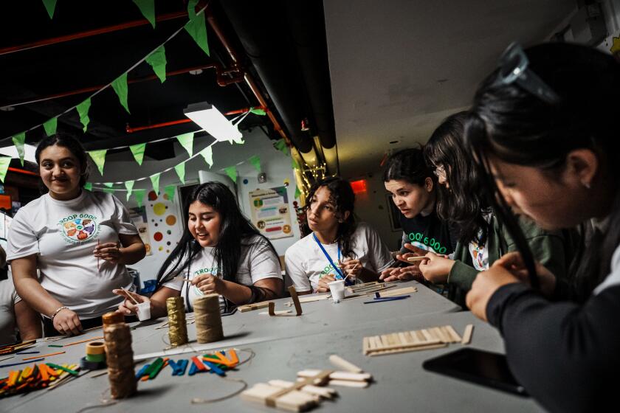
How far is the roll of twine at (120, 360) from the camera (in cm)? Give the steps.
Endpoints: (114, 312), (124, 398)
Actual size ≈ 20.2 cm
Size in pixels = √((124 - 114)² + (398 - 312)²) = 87 px
Focal length ≈ 380 px
Depth = focal length × actual size / size in pixels = 380 × 20.2 / 87 = 88.2 cm
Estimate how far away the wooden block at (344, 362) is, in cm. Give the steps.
Endpoints: (329, 355), (362, 372)
Actual size ≈ 8.1 cm
Size in pixels = √((362 - 329)² + (372 - 355)²) = 37 px
Depth = focal length × actual size / size in pixels = 380 × 8.1 / 37 = 83.2 cm
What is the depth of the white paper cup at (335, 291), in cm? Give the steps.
Endpoints: (336, 280), (336, 302)
Actual size ≈ 10.5 cm
Size in pixels = 302 - 280 = 22 px
Depth = focal length × actual size / size in pixels = 380 × 10.5 / 22 = 181.4 cm
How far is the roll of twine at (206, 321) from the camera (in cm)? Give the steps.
Endpoints: (205, 294), (211, 342)
Actual size ≈ 16.6 cm
Size in pixels = √((211 - 205)² + (342 - 294)²) = 48 px
Depth = focal length × actual size / size in pixels = 380 × 16.6 / 48 = 131.4 cm
